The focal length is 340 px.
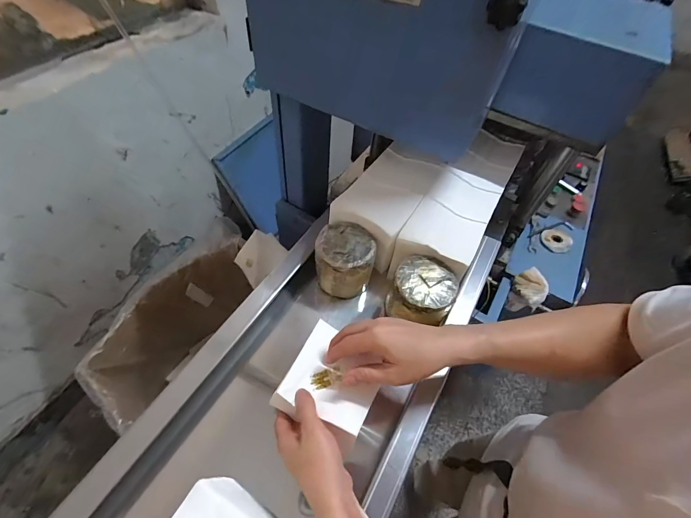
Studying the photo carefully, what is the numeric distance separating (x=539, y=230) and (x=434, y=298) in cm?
61.4

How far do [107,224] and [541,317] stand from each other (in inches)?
47.66

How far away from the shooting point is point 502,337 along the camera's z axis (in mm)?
387

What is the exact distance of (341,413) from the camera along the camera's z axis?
0.400 m

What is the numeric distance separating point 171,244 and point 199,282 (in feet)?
2.053

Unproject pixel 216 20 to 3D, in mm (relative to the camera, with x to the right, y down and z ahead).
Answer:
(-410, -757, 1070)

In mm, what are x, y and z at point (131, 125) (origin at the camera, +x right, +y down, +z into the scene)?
(-642, -403, 1012)

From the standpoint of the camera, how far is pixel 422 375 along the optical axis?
1.202 feet

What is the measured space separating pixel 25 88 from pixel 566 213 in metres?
1.419

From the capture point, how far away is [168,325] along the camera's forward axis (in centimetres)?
87.3

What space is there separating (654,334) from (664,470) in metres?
0.140

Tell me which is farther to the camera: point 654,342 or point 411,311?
point 411,311

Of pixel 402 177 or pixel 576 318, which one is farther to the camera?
pixel 402 177

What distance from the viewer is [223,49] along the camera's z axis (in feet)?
3.782

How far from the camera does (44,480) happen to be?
1158 mm

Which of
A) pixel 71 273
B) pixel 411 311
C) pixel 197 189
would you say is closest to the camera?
pixel 411 311

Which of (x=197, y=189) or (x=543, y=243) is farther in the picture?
(x=197, y=189)

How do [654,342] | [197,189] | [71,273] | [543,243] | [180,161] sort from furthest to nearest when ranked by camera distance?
1. [197,189]
2. [180,161]
3. [71,273]
4. [543,243]
5. [654,342]

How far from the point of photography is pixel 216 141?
132.4 cm

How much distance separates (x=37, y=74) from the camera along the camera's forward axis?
2.612ft

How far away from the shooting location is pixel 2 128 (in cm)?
75.4

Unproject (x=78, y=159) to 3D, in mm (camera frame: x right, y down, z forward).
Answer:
(-730, -272, 921)

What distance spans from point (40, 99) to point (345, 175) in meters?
0.748
